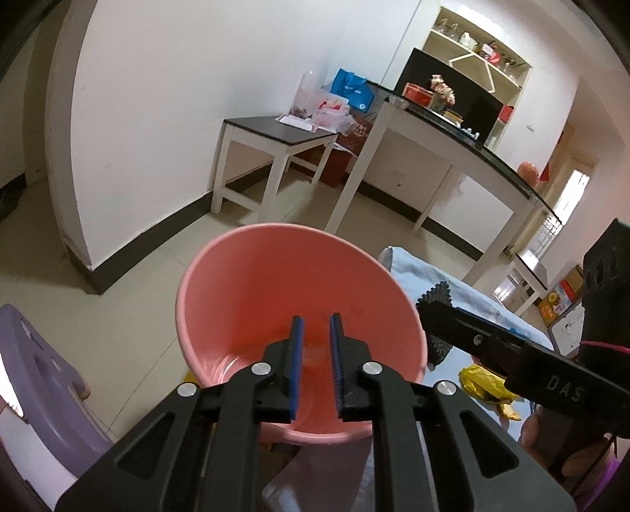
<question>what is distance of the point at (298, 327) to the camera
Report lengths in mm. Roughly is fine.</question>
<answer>111 millimeters</answer>
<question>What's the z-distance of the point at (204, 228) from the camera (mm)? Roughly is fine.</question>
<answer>979 millimeters</answer>
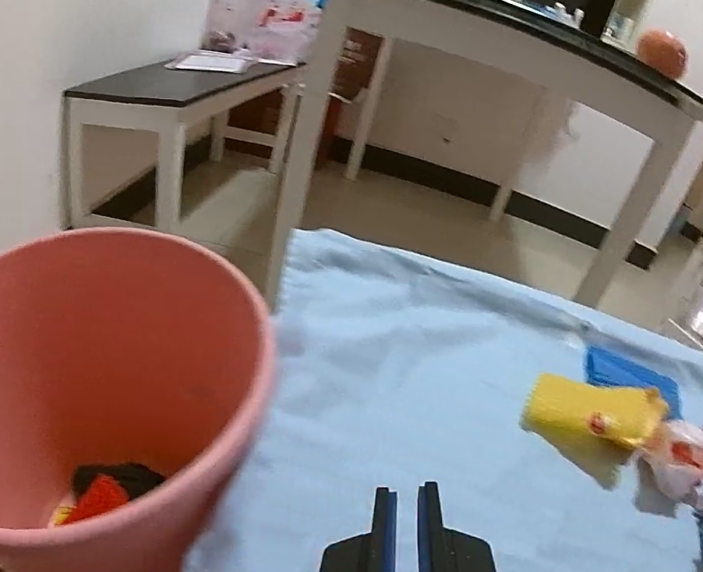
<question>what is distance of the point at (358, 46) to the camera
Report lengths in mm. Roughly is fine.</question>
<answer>1638 millimeters</answer>
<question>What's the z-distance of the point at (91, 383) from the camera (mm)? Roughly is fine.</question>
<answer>321 millimeters</answer>
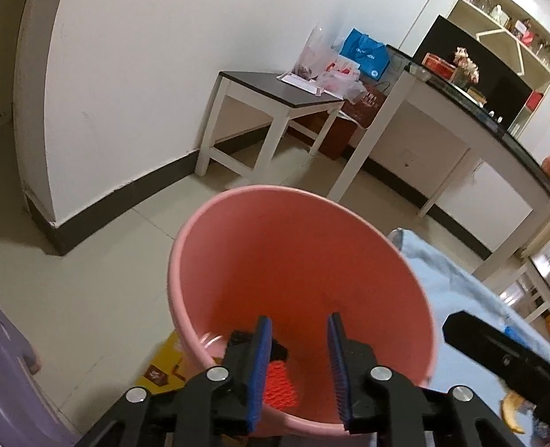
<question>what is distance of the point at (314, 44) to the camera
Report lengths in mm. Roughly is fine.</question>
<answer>1291 millimeters</answer>
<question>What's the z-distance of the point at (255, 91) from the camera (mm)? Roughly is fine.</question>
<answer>859 millimeters</answer>
